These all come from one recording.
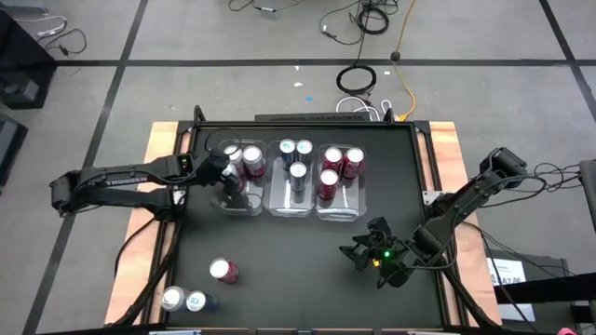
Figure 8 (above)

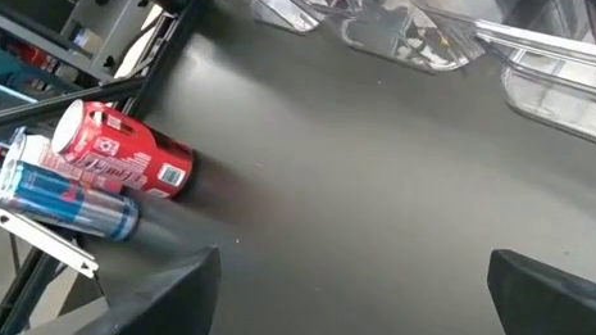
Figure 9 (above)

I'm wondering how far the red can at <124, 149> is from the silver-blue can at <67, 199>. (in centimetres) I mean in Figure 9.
10.7 cm
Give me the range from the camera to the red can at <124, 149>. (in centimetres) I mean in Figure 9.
40.0 cm
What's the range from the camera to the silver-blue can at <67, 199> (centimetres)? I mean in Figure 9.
44.7 cm
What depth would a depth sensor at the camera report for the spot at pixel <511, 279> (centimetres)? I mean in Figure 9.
9.3 cm
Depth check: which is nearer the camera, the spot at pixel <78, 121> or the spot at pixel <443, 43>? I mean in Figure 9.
The spot at pixel <443, 43>
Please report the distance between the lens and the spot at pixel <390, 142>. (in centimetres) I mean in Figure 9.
30.1 cm
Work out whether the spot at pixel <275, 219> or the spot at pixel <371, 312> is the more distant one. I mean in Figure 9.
The spot at pixel <275, 219>
